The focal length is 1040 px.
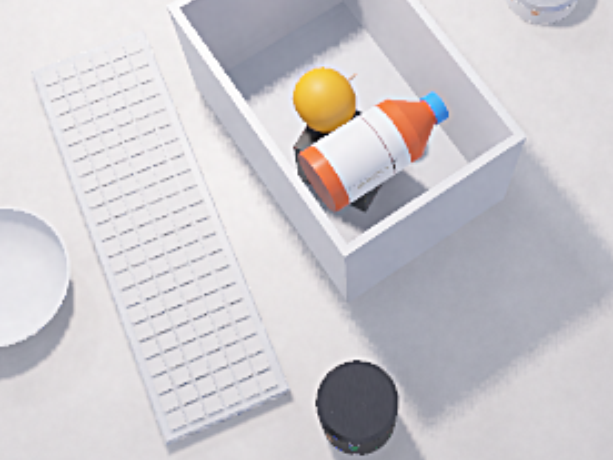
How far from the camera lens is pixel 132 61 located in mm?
1149

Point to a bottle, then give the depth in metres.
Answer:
(372, 147), 0.953 metres

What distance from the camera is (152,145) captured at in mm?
1118

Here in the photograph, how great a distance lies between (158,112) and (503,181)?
37.7 cm

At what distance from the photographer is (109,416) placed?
1051 millimetres

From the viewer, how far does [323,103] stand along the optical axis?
38.35 inches

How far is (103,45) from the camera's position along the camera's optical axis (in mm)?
1160

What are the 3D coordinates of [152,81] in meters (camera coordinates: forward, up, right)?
(1.144, 0.162, -0.167)

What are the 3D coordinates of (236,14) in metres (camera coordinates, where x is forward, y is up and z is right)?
(1.064, 0.220, -0.071)

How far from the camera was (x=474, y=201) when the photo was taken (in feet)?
3.36

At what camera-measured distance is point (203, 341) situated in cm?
105.1

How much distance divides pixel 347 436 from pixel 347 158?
0.25m

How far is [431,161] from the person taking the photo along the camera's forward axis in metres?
1.11
